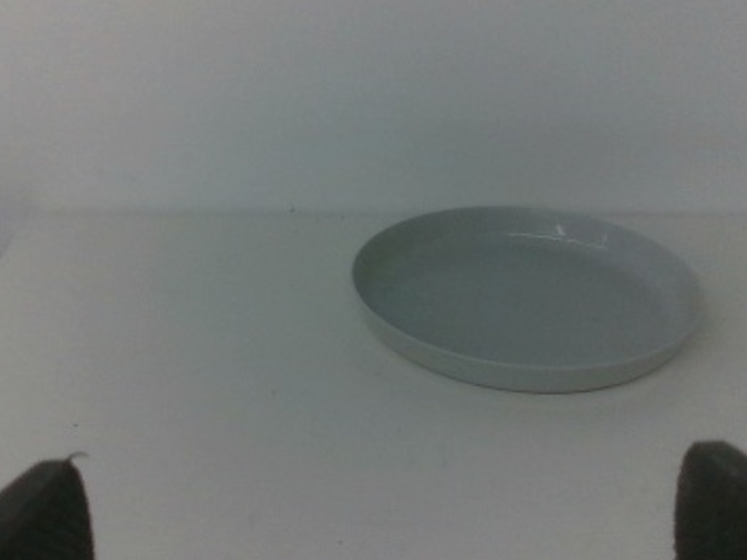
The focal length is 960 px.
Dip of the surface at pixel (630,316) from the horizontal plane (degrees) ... 1
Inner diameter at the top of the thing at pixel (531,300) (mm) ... 175
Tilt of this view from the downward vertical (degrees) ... 63
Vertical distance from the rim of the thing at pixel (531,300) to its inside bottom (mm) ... 17
